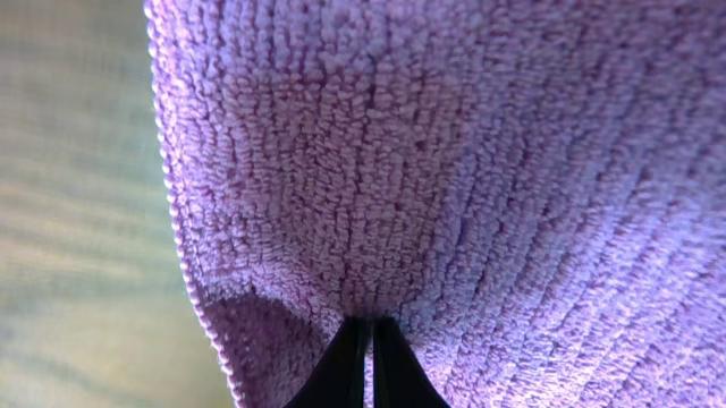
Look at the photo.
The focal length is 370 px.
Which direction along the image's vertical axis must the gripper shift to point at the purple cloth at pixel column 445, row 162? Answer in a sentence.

Go up.

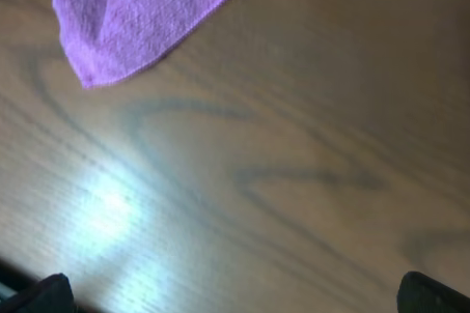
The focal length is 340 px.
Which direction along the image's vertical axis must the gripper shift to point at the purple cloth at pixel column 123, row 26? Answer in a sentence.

Go up.

